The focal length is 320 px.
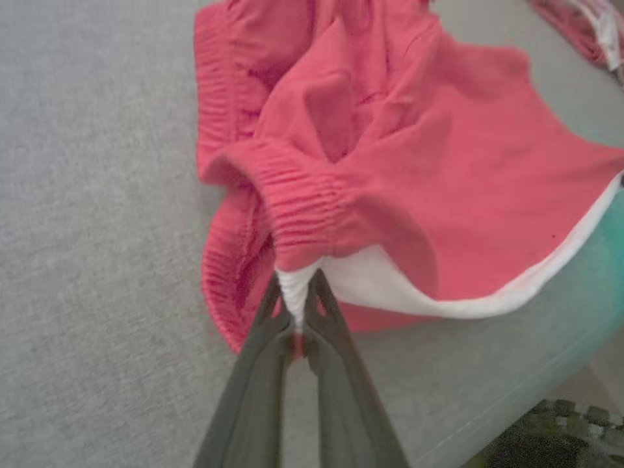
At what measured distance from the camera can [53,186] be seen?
13.3cm

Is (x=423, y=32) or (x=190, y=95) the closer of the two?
(x=190, y=95)

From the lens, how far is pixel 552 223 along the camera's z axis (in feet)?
0.646

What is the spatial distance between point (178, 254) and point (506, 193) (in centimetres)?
19.4

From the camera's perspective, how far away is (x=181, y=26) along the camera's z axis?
0.200m

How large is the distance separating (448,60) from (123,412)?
0.259 metres

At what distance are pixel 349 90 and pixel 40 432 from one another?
0.605 feet

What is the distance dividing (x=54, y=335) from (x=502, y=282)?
0.204m

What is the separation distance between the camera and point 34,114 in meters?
0.146

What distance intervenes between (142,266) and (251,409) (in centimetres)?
9.5

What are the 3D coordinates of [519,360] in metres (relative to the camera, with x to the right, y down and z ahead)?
(0.114, 0.070, 0.174)

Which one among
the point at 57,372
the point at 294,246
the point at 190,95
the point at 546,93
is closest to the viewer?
the point at 294,246

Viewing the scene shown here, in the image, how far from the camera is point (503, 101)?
242 millimetres

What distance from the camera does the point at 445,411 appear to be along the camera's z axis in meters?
0.151

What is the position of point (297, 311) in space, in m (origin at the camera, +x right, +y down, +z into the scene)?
(-0.004, 0.020, 0.083)

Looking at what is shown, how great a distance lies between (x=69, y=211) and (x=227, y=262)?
3.05 inches

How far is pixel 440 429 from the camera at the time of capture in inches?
5.79

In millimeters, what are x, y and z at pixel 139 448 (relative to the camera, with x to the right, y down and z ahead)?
(-62, 77, 106)

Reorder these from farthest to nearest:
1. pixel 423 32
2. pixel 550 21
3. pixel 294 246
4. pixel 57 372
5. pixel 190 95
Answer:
pixel 550 21 → pixel 423 32 → pixel 190 95 → pixel 57 372 → pixel 294 246

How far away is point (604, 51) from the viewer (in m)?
0.344

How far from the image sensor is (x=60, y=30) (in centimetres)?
17.7

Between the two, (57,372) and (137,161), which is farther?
(137,161)
